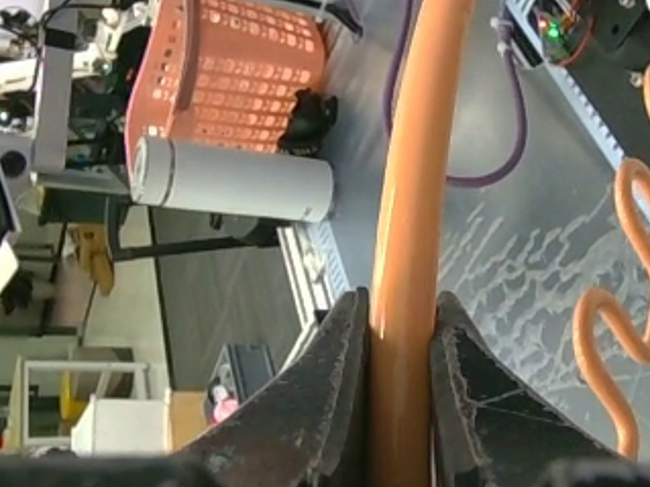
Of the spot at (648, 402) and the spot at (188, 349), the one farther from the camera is the spot at (188, 349).
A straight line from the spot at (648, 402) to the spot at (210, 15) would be 610 millimetres long.
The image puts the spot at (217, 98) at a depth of 891 millimetres.
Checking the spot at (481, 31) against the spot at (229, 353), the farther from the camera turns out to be the spot at (229, 353).
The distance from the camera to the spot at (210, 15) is 855 millimetres.
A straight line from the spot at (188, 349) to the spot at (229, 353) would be 1144 millimetres long.
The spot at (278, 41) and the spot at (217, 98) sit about 95 millimetres from each other.
